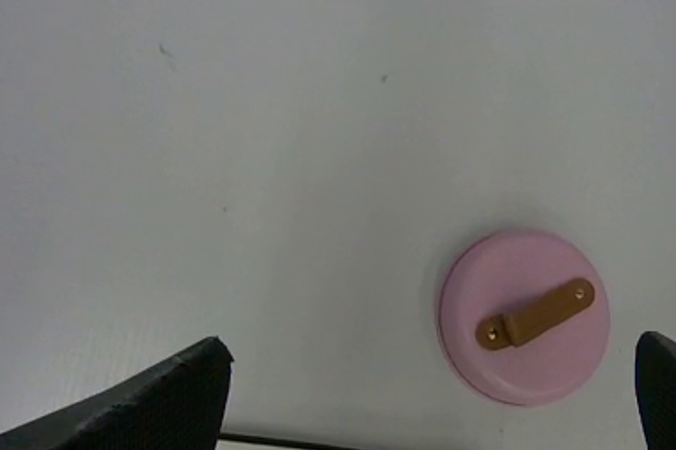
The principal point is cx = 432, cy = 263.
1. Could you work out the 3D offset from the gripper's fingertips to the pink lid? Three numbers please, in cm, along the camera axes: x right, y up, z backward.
4.6, 1.4, -26.6
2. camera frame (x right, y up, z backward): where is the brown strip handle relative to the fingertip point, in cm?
5.1, -1.8, -25.0
